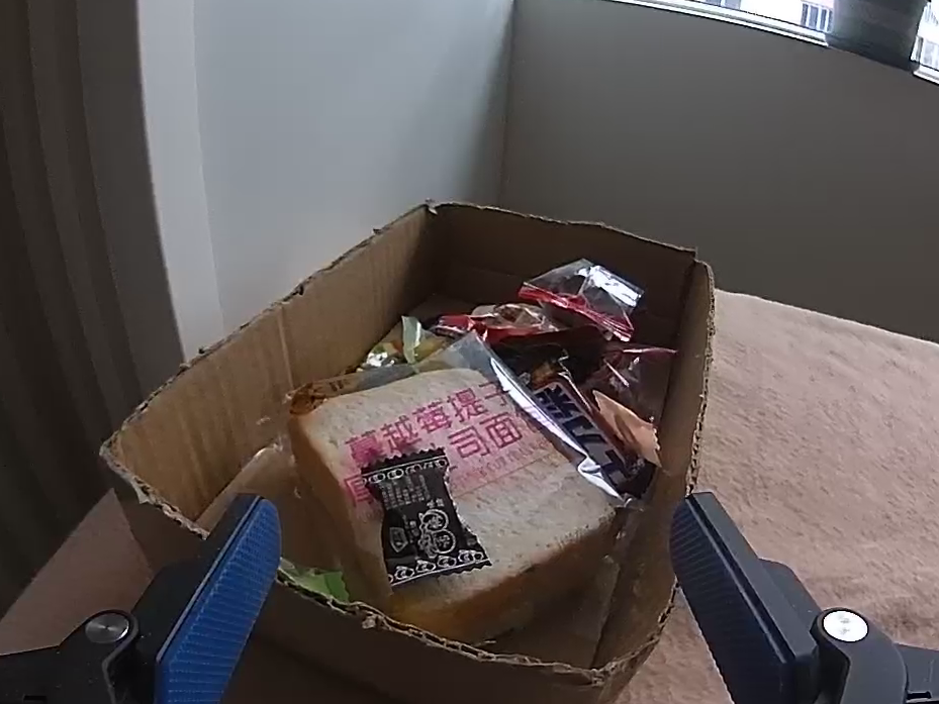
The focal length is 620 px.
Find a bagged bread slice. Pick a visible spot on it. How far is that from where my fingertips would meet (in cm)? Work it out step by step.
Where the fingertips would meet: pixel (473, 494), depth ≈ 13.1 cm
Bagged bread slice: pixel (546, 527), depth ≈ 17.5 cm
Forward = object depth - fingertip depth = 17.5 - 13.1 = 4.4 cm
Right of the fingertips ≈ 2.1 cm
Down from the fingertips ≈ 2.2 cm
Total distance = sqrt(forward^2 + right^2 + down^2) = sqrt(4.4^2 + 2.1^2 + 2.2^2) = 5.3 cm
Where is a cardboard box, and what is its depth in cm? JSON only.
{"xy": [192, 440], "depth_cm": 19.7}
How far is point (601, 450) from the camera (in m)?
0.214
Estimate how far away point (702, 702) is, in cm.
15.9
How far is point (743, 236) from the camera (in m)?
0.768
